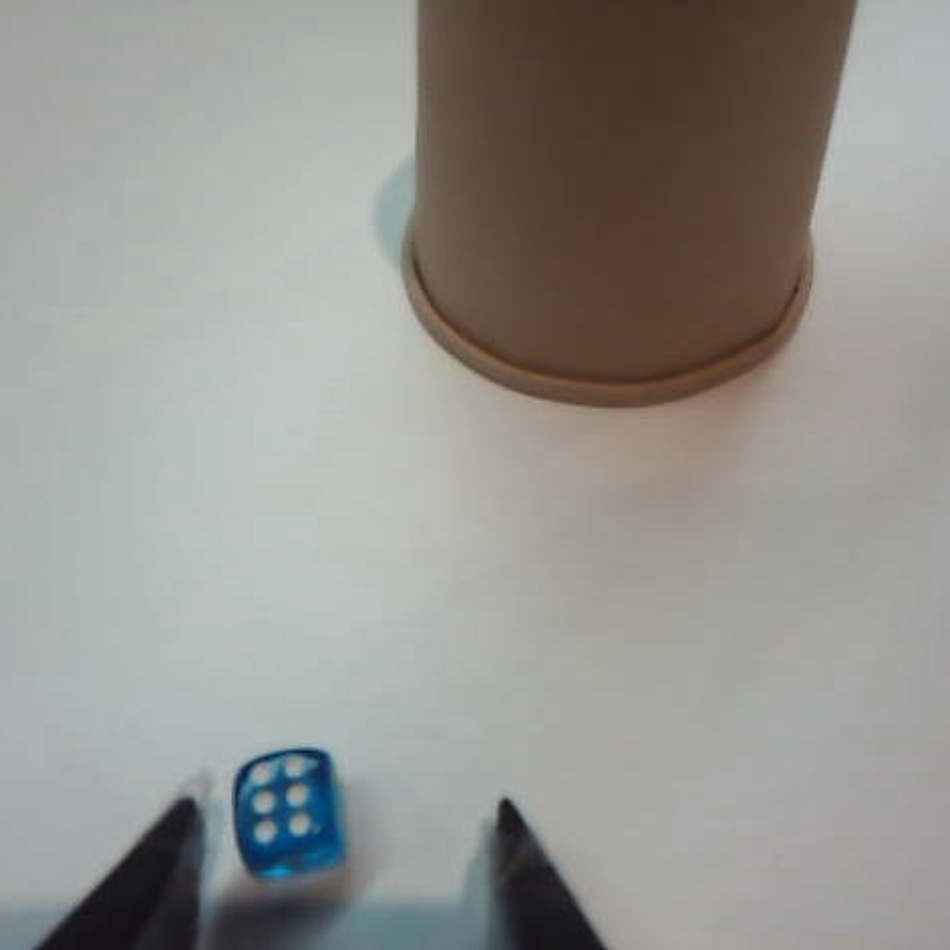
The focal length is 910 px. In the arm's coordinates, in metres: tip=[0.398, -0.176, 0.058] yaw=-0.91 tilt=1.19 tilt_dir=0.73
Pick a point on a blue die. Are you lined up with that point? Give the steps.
Blue die: at (286, 804)
Where the gripper would land, going straight down: (376, 884)
Error right in the picture ≈ -0.009 m
Error up in the picture ≈ 0.005 m
Picture right, in the arm's axes = (cos(yaw), sin(yaw)) = (cos(-0.91), sin(-0.91)) = (0.614, -0.790)
Picture up, in the arm's axes = (-sin(yaw), cos(yaw)) = (0.790, 0.614)
Move = error right × picture right + error up × picture up = -0.009 × (0.614, -0.790) + 0.005 × (0.790, 0.614) = (-0.002, 0.010) m
New position = tip + move = (0.398, -0.176) + (-0.002, 0.010) = (0.396, -0.166) m
Length of the move = √((-0.002)² + 0.010²) = 0.010 m
Lined up (within 0.02 m)? 0.010 < 0.02, so yes
